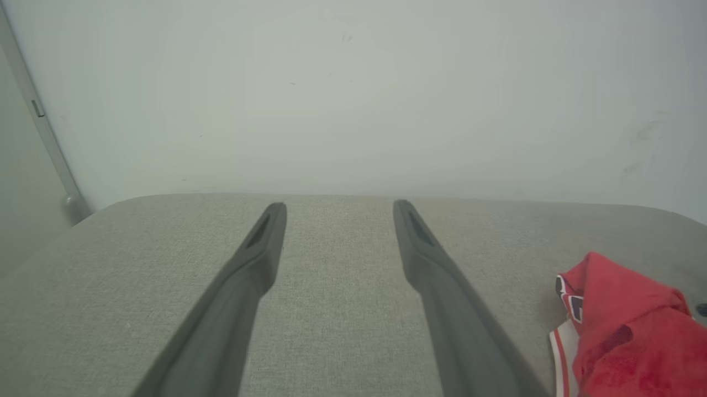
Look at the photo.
Hey, which is nearer the camera, pixel (321, 108) or pixel (297, 212)?
Pixel (297, 212).
What is the direct line distance between pixel (87, 128) and pixel (297, 212) in mm? A rough figure will do. Write numbers in words.
Five hundred fifty-four millimetres.
At what distance from the camera does pixel (207, 303) appear in mm? A rough figure will do. Write numbers in words.
Sixty-four millimetres.
